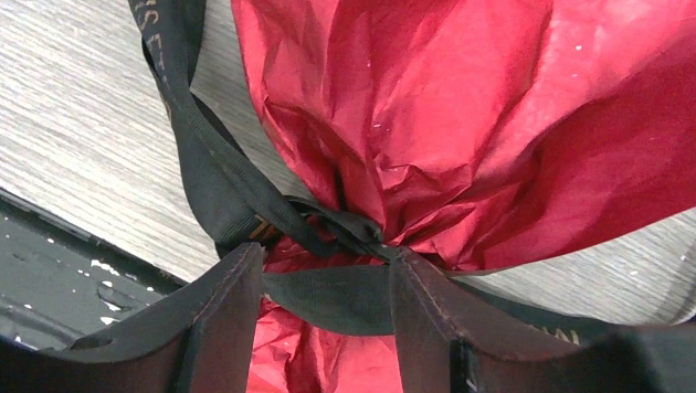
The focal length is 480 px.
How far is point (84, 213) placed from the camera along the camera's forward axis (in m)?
0.221

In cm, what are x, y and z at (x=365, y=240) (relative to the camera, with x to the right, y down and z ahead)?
(0.6, 1.6, 17.2)

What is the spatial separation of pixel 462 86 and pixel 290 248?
86 millimetres

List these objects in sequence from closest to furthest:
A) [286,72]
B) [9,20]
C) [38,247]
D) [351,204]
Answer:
[286,72] < [351,204] < [9,20] < [38,247]

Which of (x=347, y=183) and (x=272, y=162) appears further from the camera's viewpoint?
(x=272, y=162)

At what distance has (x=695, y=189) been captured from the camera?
0.451ft

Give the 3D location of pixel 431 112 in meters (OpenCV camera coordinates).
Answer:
(0.029, -0.030, 0.170)

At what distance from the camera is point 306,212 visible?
185 millimetres

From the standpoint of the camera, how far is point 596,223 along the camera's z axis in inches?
6.07

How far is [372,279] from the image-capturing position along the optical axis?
169mm

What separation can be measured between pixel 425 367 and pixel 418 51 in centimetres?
11.0

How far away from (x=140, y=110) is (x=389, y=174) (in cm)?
11.9

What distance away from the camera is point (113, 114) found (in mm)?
211

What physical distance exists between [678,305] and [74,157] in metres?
0.296

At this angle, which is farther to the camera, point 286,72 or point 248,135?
point 248,135

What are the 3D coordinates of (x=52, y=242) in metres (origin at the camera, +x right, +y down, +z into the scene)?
(-0.142, 0.022, 0.223)

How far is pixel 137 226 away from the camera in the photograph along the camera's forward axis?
22.2 centimetres

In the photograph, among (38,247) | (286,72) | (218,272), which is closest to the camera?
(218,272)

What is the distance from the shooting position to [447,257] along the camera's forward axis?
0.569 ft

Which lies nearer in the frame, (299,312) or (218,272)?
(218,272)

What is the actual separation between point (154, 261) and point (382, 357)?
0.121m

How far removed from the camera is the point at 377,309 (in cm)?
16.9

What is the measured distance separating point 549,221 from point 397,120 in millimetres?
62
